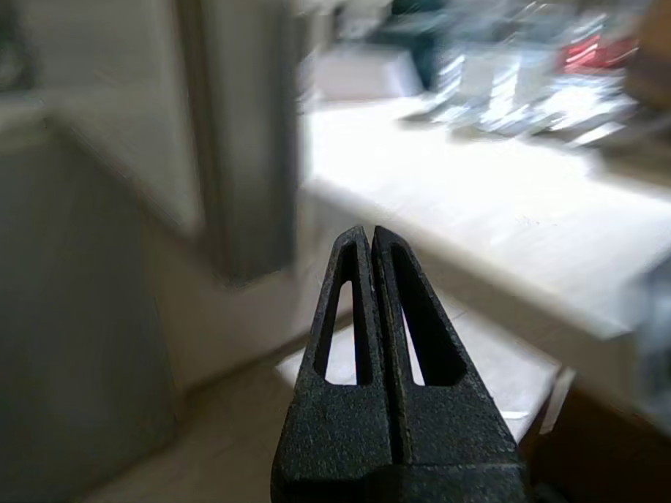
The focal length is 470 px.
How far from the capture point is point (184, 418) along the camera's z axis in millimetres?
1235

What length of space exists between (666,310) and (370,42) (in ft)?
2.14

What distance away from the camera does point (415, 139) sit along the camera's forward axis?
538 mm

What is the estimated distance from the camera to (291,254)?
0.38m

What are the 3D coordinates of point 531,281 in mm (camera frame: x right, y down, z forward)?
(120, 19, 295)

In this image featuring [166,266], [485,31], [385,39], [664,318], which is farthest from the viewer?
[166,266]

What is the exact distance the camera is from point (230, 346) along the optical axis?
1258 mm

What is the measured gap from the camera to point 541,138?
0.54 meters

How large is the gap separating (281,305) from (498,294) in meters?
1.05

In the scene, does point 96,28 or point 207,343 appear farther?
point 207,343

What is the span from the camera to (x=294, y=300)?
1336mm

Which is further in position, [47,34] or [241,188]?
[47,34]

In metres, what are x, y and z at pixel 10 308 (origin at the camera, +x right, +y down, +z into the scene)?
(-0.540, 0.095, 0.785)

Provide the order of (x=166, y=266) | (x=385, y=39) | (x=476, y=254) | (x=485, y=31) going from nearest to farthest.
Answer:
(x=476, y=254)
(x=485, y=31)
(x=385, y=39)
(x=166, y=266)

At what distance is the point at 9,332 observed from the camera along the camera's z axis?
2.618ft

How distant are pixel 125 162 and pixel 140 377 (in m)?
0.68

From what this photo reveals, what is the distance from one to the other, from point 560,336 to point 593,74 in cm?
43.0

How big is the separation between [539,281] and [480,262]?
0.124 feet

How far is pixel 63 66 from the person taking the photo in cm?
55.9

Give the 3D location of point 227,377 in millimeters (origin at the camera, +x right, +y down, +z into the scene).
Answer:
(-306, 358, 1355)

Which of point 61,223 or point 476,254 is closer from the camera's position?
point 476,254

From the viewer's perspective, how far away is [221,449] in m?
1.17

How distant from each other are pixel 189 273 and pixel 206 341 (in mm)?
213
